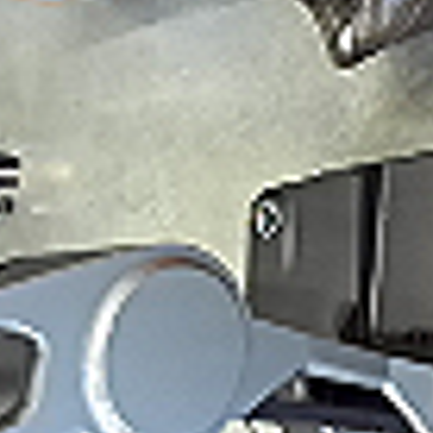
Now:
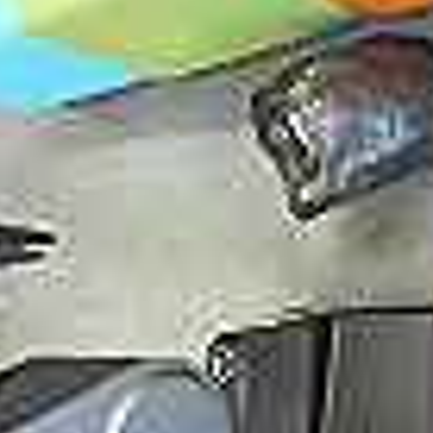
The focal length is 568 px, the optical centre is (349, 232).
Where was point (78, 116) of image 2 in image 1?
[100, 2]
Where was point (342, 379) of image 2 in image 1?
[392, 222]
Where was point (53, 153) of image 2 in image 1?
[78, 46]
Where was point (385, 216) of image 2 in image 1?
[431, 70]
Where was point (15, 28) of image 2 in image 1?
out of view
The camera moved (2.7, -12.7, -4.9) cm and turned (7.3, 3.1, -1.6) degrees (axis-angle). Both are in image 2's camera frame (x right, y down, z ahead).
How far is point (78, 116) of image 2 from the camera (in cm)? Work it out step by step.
In image 1: (100, 2)
Lens distortion: small
With the camera's turn undone = (100, 2) rotated by (-7.3, -3.1, 1.6) degrees = (80, 71)
Parallax in y = 71 - 116 = -45 px
Pixels from centre = 71 - 232 = -161 px
Depth = (focal length * move down - pixels from centre * move ahead) / parallax = (568 * (-12.7) - (-161) * (-4.9)) / (-45) = (-7213.6 - 788.9) / (-45) = -8002.5 / (-45) = 177.8 cm
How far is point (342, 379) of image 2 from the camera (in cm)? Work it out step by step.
In image 1: (392, 222)
Lens distortion: small
With the camera's turn undone = (392, 222) rotated by (-7.3, -3.1, 1.6) degrees = (361, 295)
Parallax in y = 295 - 379 = -84 px
Pixels from centre = 295 - 232 = 63 px
Depth = (focal length * move down - pixels from centre * move ahead) / parallax = (568 * (-12.7) - 63 * (-4.9)) / (-84) = (-7213.6 - (-308.7)) / (-84) = -6904.9 / (-84) = 82.2 cm
